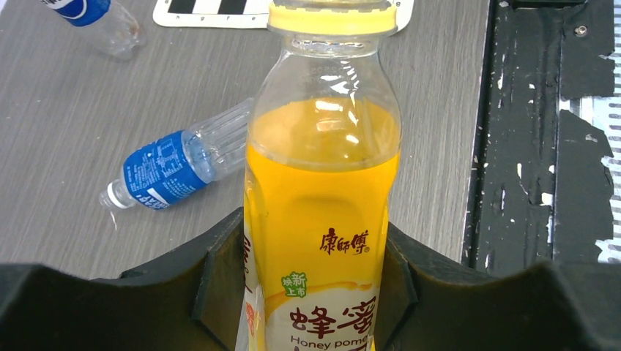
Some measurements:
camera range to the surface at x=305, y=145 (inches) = 3.0
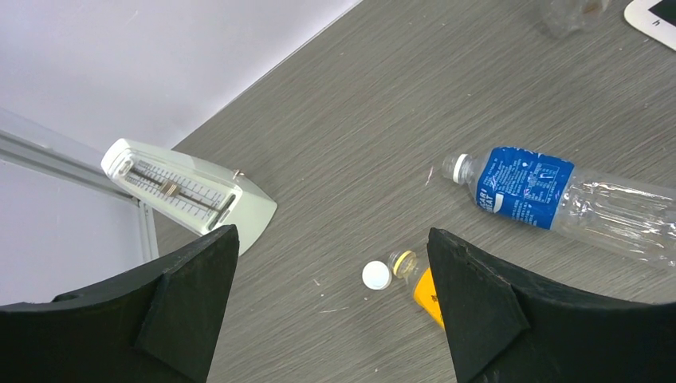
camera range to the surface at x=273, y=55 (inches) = 23.5
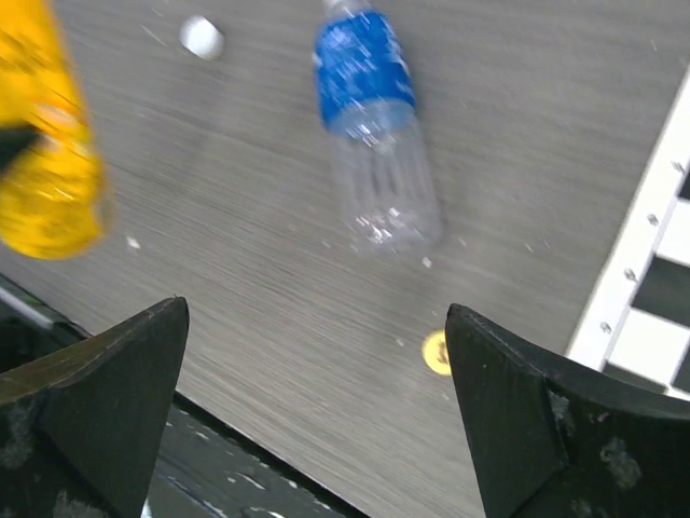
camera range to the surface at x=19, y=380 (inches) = 3.2
